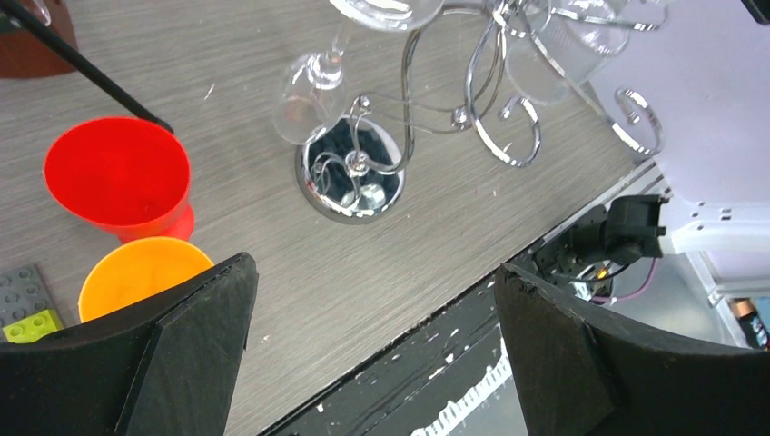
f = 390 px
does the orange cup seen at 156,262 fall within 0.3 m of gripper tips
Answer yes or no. yes
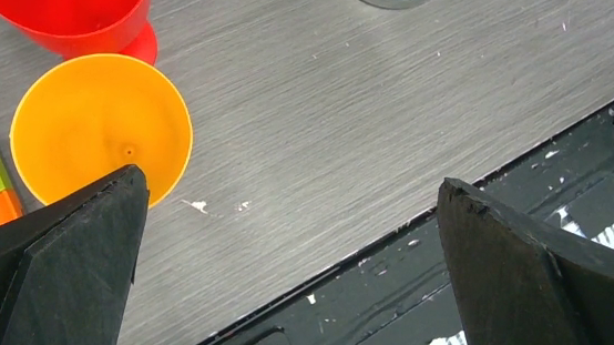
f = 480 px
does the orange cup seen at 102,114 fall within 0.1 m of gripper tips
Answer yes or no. no
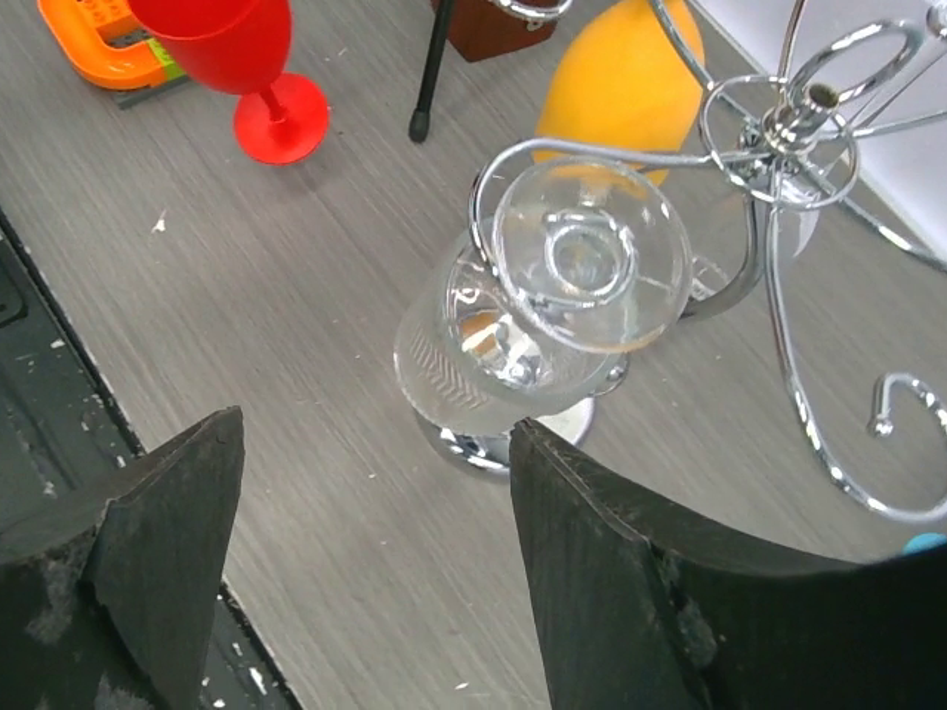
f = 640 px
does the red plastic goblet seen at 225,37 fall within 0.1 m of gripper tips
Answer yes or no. no
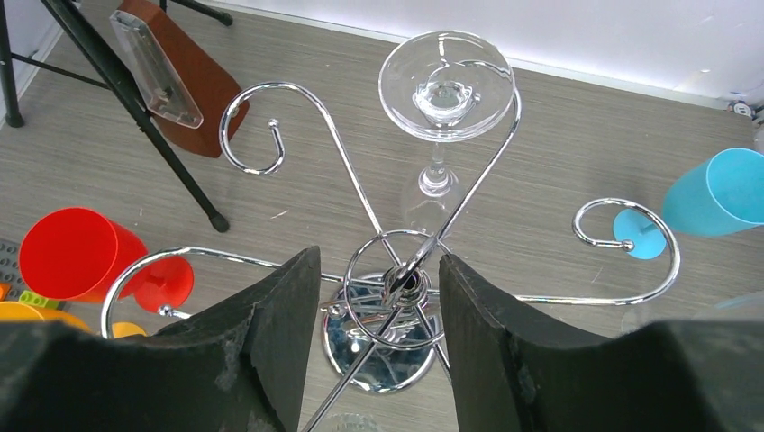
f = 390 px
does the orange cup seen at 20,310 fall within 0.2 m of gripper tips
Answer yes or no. no
